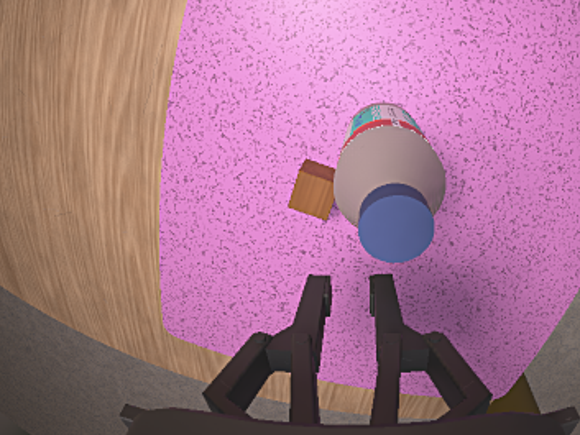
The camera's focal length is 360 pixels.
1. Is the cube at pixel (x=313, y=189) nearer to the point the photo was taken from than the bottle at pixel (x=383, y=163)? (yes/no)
no
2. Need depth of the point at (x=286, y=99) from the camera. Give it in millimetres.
Close to 269 millimetres.
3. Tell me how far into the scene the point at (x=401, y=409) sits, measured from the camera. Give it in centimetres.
That's 41.4 centimetres.
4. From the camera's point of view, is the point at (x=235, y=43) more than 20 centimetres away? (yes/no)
yes
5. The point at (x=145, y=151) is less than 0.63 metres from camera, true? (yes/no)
yes
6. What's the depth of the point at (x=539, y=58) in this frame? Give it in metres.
Looks like 0.209 metres.
